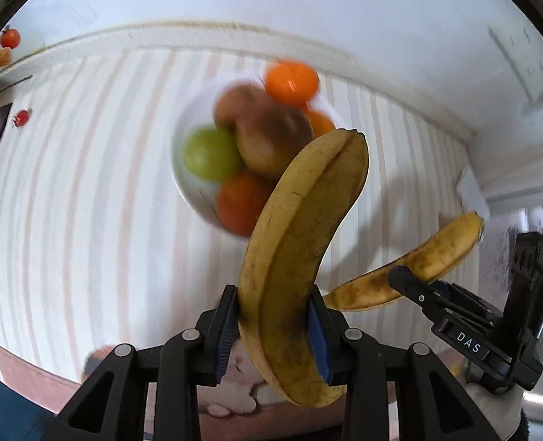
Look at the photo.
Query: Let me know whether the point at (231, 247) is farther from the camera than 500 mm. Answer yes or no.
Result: no
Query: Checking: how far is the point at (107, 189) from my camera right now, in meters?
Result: 0.211 m
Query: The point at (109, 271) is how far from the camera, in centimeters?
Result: 20.4 cm
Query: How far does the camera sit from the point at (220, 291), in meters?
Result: 0.238 m
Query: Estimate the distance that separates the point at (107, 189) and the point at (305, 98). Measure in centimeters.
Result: 24.2 cm
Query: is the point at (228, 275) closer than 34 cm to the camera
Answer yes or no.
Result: yes
